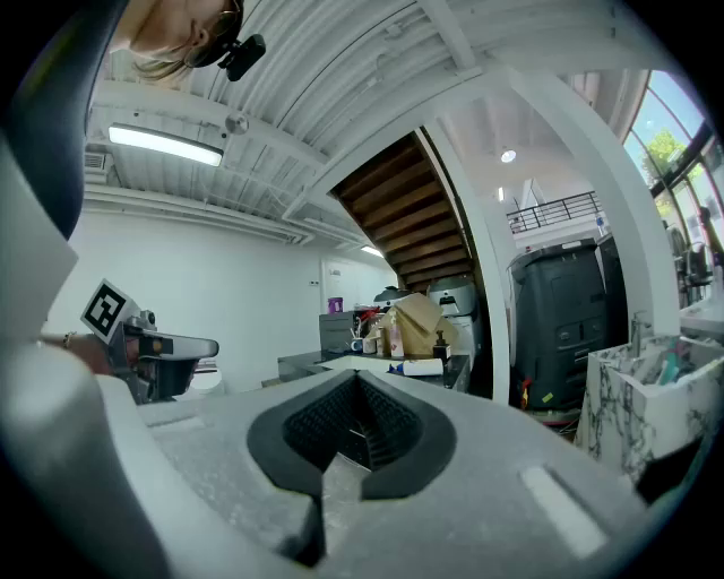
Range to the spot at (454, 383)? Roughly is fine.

By my estimate, the spot at (454, 383) is 0.5 m from the camera.

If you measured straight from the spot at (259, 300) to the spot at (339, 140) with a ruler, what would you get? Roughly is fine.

The 3D distance between the spot at (259, 300) and the spot at (339, 140) comes to 2.4 m.

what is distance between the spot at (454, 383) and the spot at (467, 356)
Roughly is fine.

The real-world distance between the spot at (454, 383) and the spot at (467, 356) is approximately 0.3 m.

